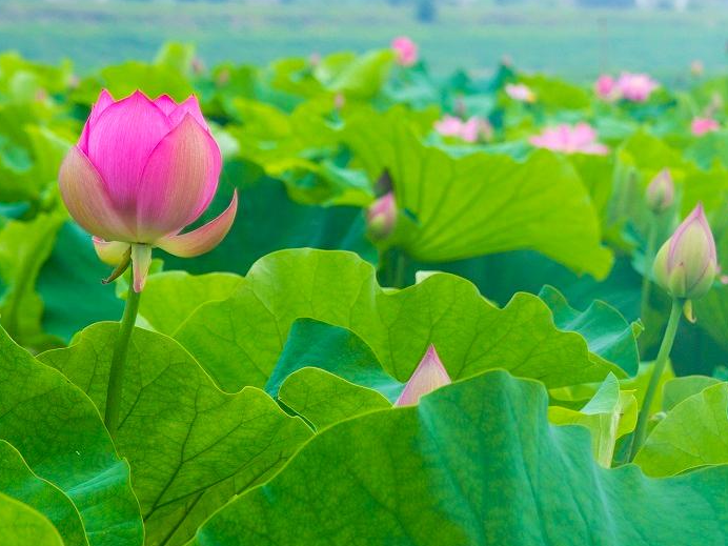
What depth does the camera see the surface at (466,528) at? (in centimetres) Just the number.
184

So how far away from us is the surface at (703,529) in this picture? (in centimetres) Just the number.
185

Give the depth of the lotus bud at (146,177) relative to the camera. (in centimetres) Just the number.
188

